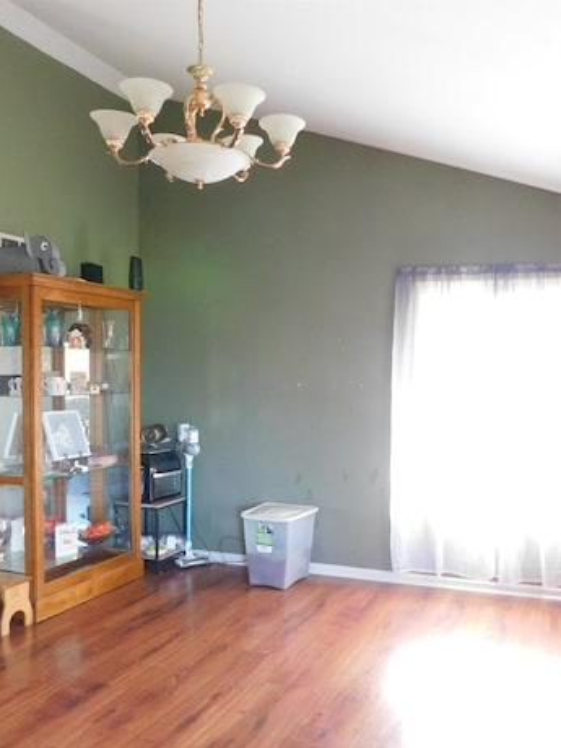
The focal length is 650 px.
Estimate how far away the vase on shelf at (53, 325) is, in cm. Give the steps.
Edge pixels: (52, 309), (51, 346)
Real span ~ 22.6 cm
Span in the image = sqrt((52 - 51)**2 + (346 - 309)**2) = 37 px
Distance = focal length * real span / span in the image = 650 * 22.6 / 37 = 397.0 cm
